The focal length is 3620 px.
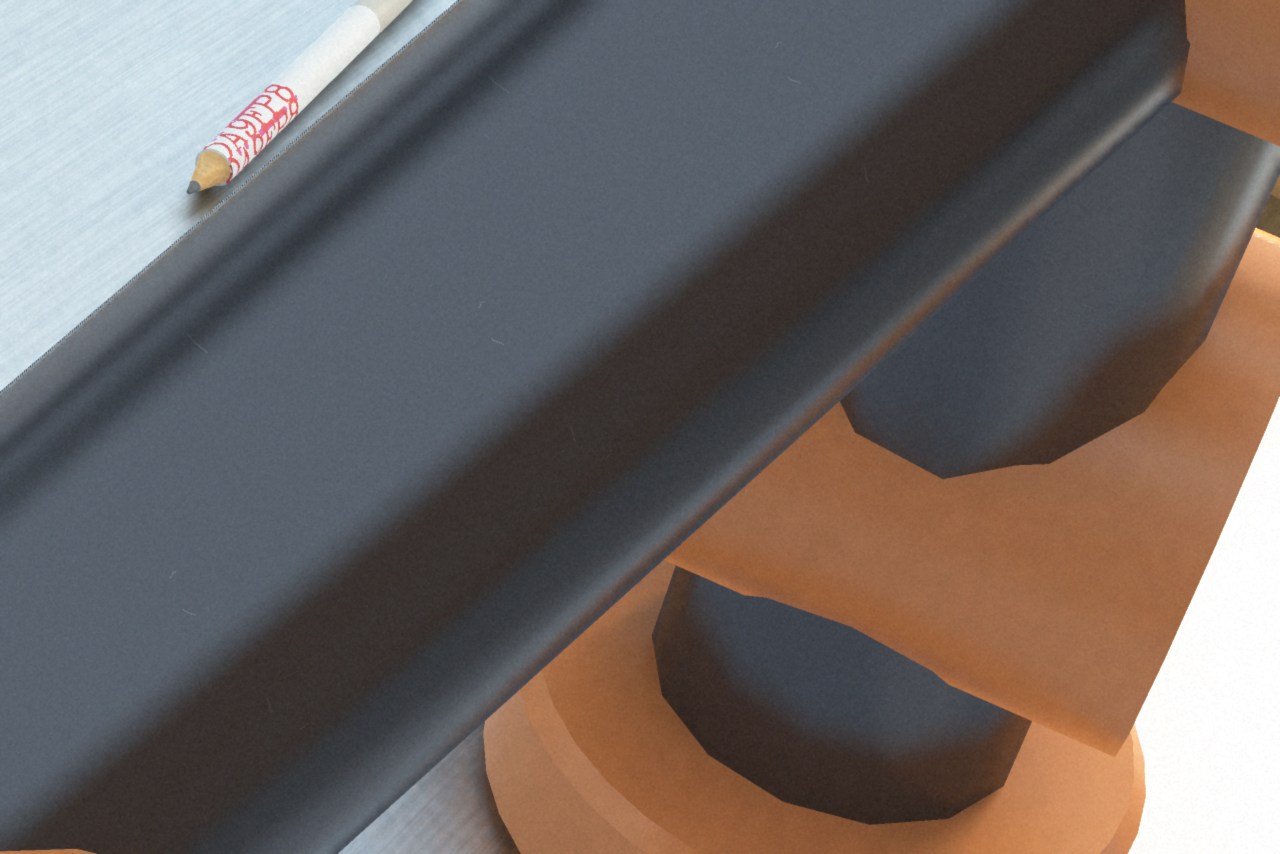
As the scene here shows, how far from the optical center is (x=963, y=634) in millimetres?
669

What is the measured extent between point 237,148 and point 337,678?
428mm

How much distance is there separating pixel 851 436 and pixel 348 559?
19.7 cm

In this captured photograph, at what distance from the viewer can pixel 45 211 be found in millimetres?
864

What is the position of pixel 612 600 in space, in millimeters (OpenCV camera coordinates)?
(-4, 24, 510)

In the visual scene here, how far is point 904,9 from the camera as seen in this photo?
0.489 metres

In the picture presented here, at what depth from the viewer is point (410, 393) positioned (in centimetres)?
47.5

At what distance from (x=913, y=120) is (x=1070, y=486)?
168 millimetres

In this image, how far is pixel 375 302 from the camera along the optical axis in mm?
477

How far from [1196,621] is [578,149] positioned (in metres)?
0.405

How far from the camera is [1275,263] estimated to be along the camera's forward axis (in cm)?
66.9

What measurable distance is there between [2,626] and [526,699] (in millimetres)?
268

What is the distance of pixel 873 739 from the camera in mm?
704

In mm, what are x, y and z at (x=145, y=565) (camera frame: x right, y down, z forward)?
(-64, 18, 469)

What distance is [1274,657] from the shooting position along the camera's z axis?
850 millimetres

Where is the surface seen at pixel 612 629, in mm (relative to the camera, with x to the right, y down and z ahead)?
(-6, 42, 743)

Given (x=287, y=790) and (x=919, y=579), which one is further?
(x=919, y=579)

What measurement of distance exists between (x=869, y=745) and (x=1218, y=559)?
0.197 metres

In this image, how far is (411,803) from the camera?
740mm

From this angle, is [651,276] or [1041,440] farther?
[1041,440]

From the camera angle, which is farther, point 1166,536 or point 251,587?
point 1166,536
